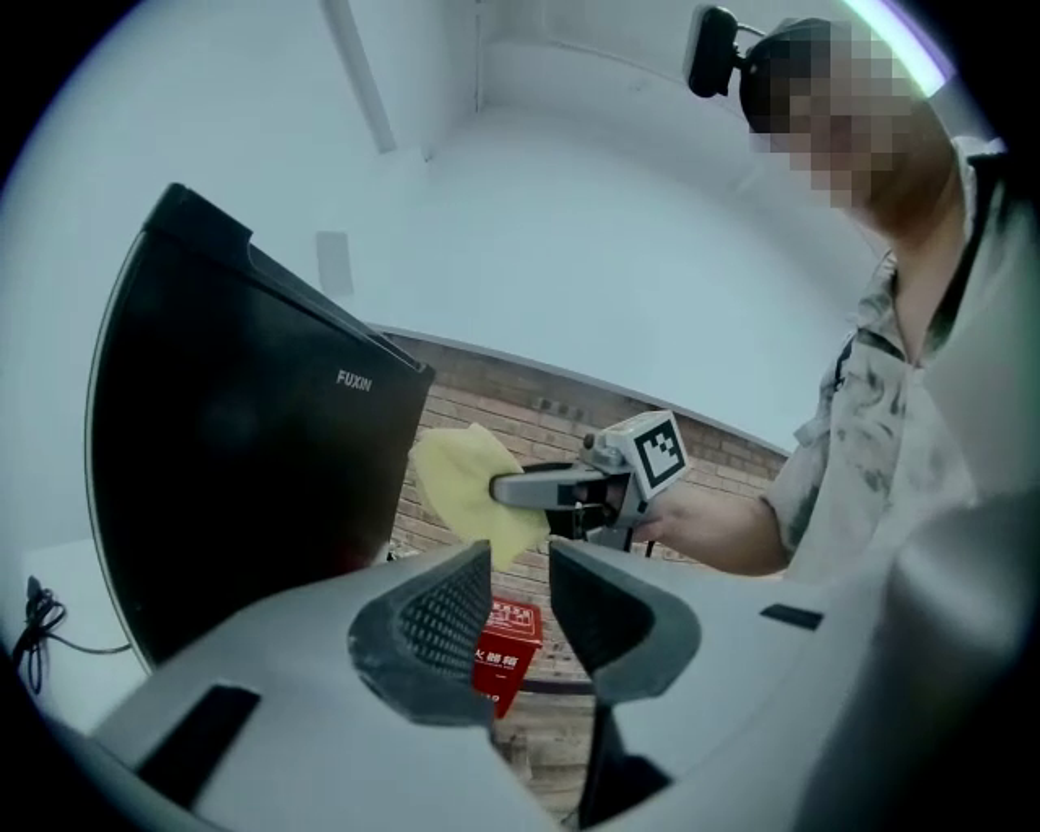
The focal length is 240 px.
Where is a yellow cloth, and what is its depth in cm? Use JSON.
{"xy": [457, 463], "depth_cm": 21.0}
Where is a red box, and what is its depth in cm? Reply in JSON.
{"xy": [511, 639], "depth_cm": 64.3}
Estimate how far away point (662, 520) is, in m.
0.225
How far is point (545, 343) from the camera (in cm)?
77.2
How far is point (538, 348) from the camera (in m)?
0.772
